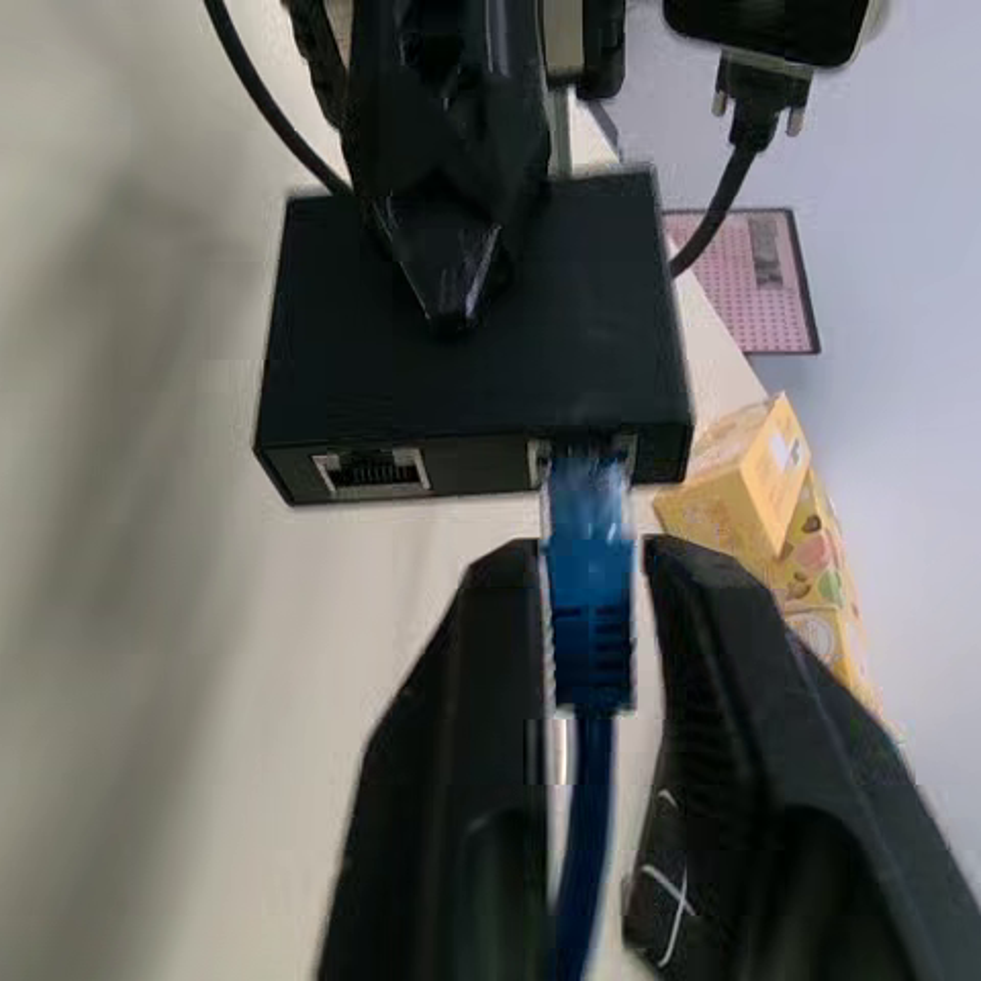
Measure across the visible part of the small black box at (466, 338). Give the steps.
Physical size ≈ 5.9 cm
Endpoints: (268, 351), (678, 325)
Apparent size = √((678 - 268)² + (351 - 325)²) = 411 px
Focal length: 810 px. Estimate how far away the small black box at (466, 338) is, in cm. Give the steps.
Depth = focal length × physical size / apparent size = 810 × 5.9 / 411 = 11.6 cm
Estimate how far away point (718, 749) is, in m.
0.066
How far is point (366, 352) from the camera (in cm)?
11.3
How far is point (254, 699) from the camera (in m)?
0.217
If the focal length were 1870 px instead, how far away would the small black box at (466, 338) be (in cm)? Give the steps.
Depth = focal length × physical size / apparent size = 1870 × 5.9 / 411 = 26.8 cm
